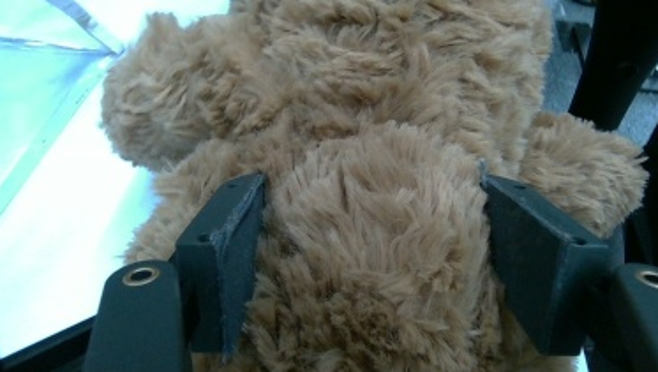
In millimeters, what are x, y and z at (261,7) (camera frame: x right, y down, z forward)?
(-25, -66, 140)

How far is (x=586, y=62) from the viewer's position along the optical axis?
410mm

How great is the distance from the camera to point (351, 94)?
0.369ft

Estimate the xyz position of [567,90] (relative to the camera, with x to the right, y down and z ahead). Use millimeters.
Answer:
(718, -287, 1124)

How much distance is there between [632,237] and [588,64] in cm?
22.8

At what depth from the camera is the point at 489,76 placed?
0.400 ft

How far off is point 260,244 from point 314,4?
0.081m

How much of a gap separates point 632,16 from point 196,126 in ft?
1.352

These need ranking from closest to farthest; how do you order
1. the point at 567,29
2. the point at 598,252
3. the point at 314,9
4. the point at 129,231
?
the point at 598,252
the point at 314,9
the point at 129,231
the point at 567,29

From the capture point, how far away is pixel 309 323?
0.086 metres

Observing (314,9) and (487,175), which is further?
(314,9)

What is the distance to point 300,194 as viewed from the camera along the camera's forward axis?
9.4cm

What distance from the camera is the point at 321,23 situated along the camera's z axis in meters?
0.127

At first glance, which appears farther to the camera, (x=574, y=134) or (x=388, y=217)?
(x=574, y=134)

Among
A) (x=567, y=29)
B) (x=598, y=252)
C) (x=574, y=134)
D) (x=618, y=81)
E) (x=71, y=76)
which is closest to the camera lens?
(x=598, y=252)

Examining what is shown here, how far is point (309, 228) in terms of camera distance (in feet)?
0.297

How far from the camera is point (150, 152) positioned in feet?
0.530

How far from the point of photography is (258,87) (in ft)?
0.406

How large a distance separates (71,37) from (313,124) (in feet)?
0.861

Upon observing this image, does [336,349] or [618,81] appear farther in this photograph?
[618,81]

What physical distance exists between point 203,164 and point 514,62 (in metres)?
0.106

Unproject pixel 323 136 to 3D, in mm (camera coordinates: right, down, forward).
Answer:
(-1, -14, 111)

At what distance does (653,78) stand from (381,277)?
1.485m
